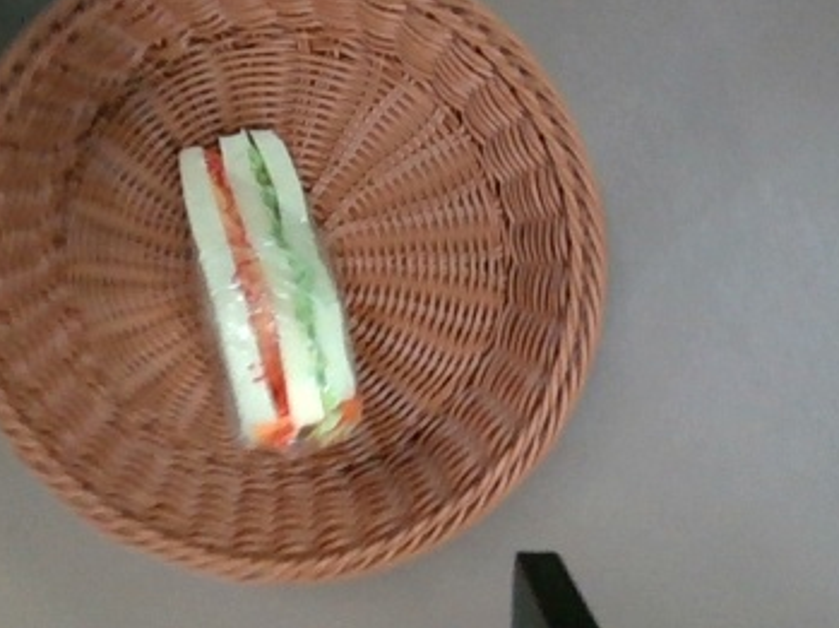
In the photo, does the sandwich lie right or left of the round reddish-brown basket at column 477, row 78? Answer: Left.
Hey, if I want the gripper to line up with the round reddish-brown basket at column 477, row 78, should it head down or up in the picture? Answer: Up.
Where is the sandwich vertically in the frame compared to the round reddish-brown basket at column 477, row 78, up or down? Answer: Down.
i'm wondering: would 0.32m forward leave the fingertips short of the round reddish-brown basket at column 477, row 78? (Y/N) Answer: N.
